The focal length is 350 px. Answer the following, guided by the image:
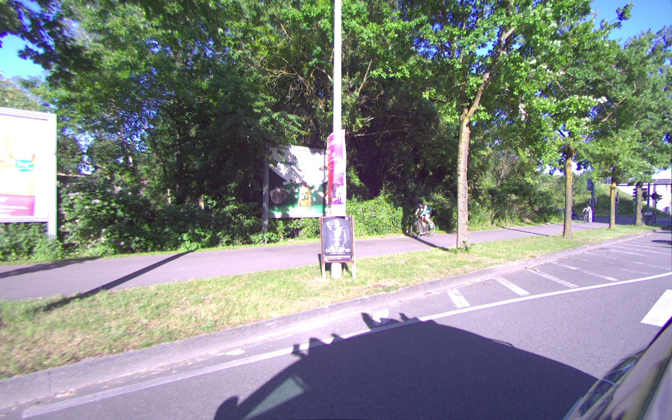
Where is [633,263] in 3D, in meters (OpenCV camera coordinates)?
(8.20, 1.51, 9.44)

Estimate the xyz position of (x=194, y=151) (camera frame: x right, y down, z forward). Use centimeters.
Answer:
(-451, -173, 1141)

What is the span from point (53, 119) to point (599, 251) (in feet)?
62.3

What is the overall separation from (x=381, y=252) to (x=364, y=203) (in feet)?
21.3

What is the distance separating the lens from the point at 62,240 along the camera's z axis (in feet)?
32.0

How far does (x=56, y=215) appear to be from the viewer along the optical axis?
9.62 meters

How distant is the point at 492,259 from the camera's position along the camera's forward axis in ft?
29.8

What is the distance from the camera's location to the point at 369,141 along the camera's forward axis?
18940 mm

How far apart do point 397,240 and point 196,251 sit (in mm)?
7186

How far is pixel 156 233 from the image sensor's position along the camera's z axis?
35.4ft

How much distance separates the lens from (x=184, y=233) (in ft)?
36.5

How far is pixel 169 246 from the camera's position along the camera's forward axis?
1089 cm

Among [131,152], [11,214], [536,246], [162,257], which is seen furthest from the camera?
[131,152]

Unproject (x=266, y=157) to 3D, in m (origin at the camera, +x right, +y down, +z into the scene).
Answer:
(-2.12, -1.52, 11.32)

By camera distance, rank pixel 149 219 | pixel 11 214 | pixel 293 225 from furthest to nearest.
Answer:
pixel 293 225 → pixel 149 219 → pixel 11 214

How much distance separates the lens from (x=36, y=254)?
893 cm

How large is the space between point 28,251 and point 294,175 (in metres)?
8.56

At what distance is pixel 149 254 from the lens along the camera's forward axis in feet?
28.5

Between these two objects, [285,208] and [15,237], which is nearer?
[15,237]

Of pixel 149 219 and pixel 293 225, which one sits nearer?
pixel 149 219

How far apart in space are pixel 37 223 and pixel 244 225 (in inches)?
232

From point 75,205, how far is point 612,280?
1324cm

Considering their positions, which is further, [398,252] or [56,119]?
[56,119]
